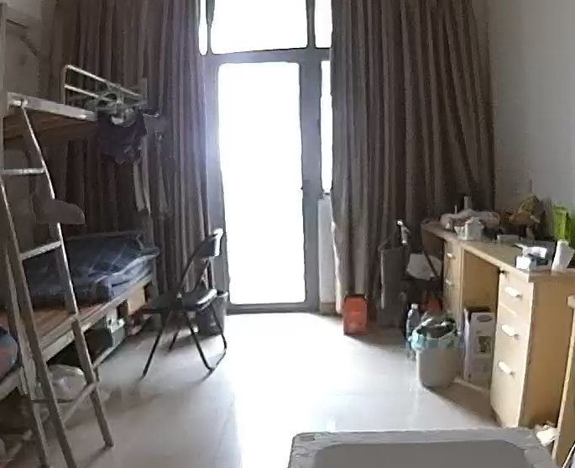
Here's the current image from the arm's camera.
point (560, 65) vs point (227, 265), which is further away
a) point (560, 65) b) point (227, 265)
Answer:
b)
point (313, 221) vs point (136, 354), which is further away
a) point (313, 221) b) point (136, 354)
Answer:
a)
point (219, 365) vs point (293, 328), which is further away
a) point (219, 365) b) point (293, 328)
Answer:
b)
